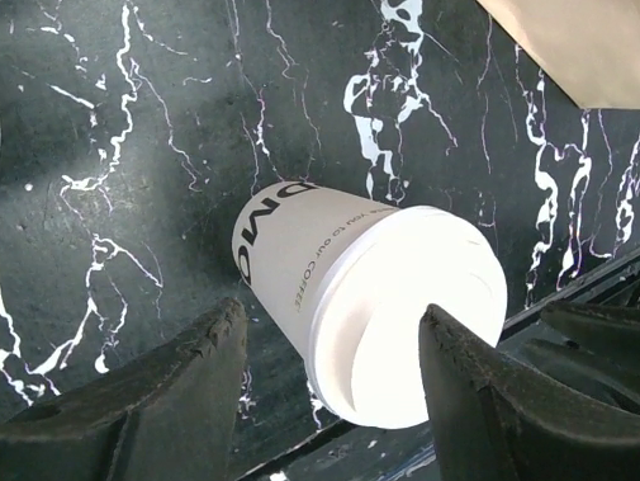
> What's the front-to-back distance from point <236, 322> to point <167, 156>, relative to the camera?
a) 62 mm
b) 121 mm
b)
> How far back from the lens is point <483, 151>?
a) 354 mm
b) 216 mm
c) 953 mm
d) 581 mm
a)
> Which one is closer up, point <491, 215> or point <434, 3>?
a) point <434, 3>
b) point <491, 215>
a)
